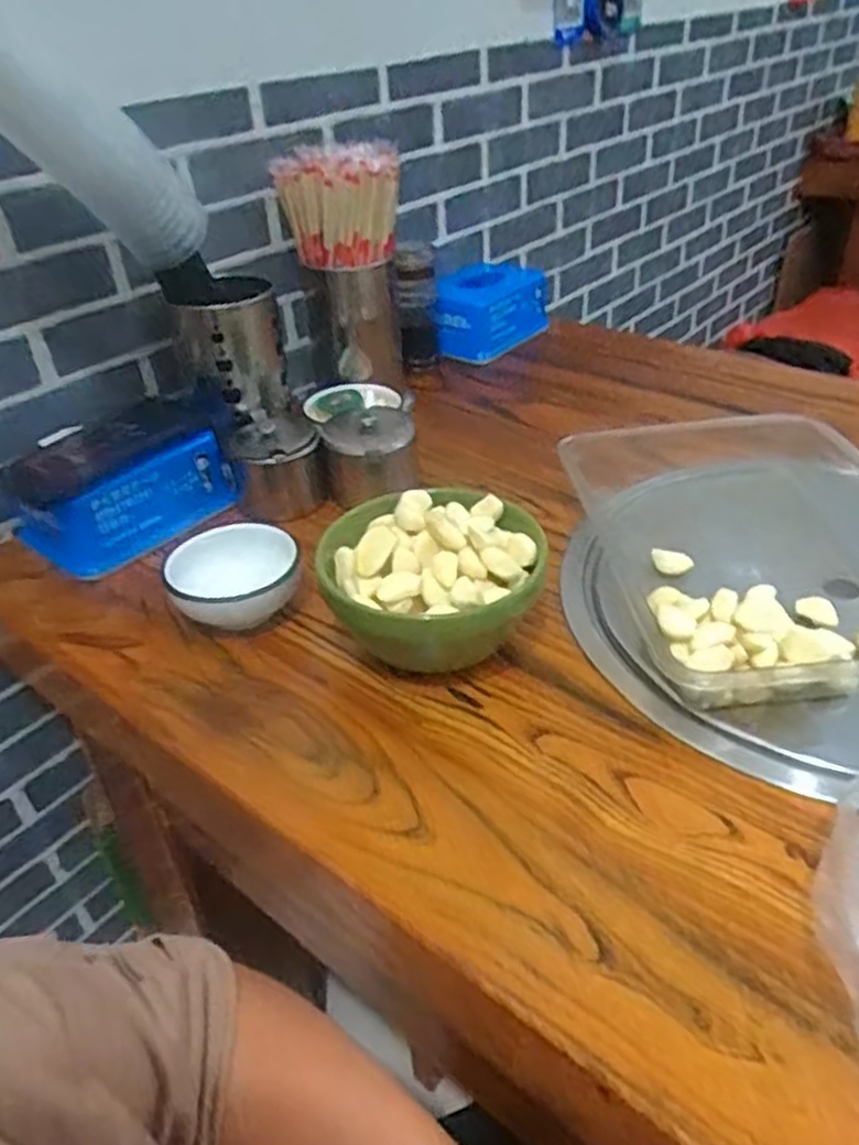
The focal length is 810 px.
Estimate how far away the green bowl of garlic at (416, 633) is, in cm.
55.0
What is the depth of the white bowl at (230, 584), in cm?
59.9
